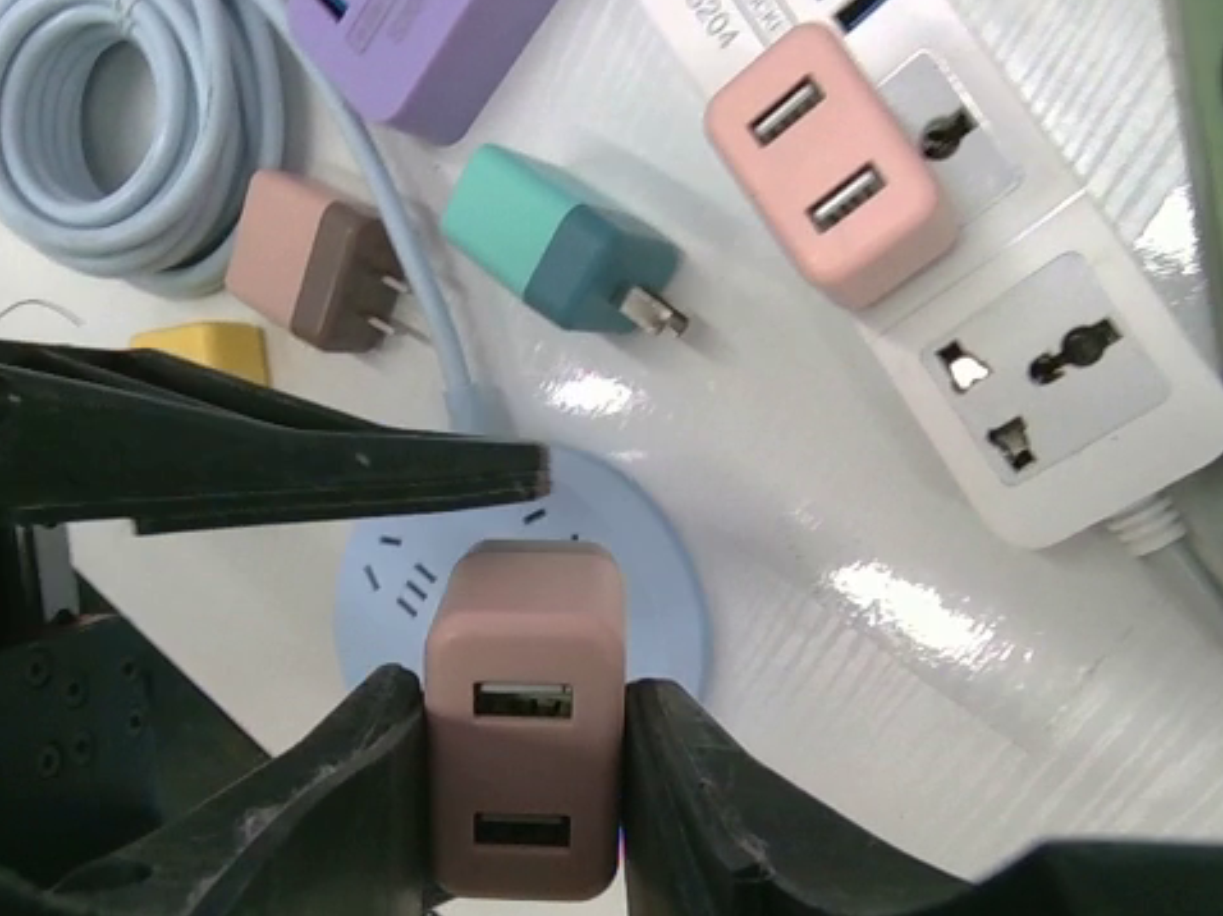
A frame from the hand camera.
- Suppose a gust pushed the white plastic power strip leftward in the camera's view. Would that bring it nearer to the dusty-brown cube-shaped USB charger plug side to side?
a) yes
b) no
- a
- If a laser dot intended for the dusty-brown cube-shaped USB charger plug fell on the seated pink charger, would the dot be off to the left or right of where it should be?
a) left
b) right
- b
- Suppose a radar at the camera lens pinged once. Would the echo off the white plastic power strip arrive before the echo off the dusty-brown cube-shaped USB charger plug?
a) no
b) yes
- a
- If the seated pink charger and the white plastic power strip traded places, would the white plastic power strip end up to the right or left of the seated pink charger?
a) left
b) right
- a
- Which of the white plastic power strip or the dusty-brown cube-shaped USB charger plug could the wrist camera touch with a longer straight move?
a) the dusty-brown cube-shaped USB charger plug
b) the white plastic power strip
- b
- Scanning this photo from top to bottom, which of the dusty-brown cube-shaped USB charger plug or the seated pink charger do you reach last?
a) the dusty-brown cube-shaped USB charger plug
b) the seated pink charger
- a
